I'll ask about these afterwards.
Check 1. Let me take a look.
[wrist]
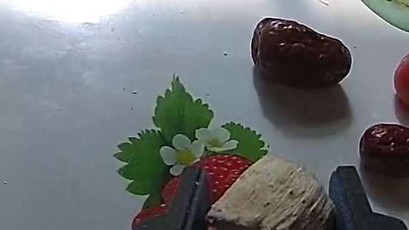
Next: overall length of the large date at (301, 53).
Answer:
Estimated 4.5 centimetres.
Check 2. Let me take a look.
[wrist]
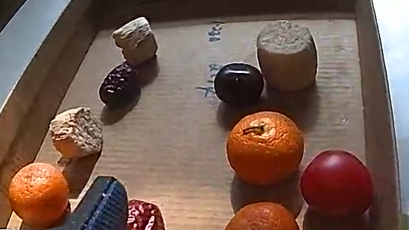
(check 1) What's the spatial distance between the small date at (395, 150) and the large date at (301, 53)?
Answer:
About 5.6 centimetres.
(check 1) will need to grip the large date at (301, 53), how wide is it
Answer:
I'd estimate 2.7 centimetres.
